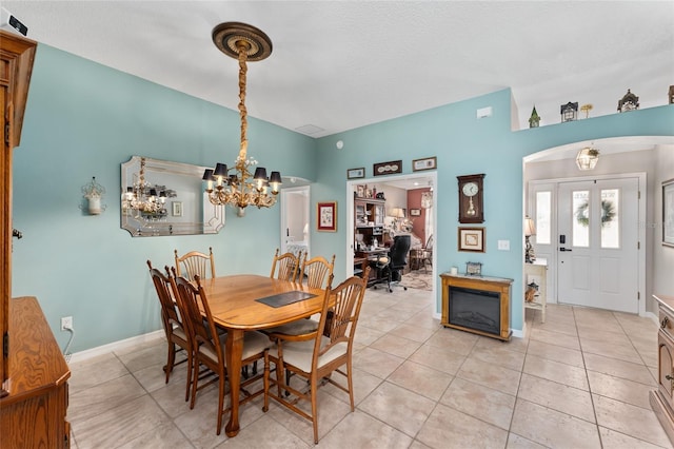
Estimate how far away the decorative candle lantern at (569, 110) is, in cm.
320.1
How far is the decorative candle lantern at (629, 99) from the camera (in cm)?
289.6
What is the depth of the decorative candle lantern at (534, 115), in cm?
342.4
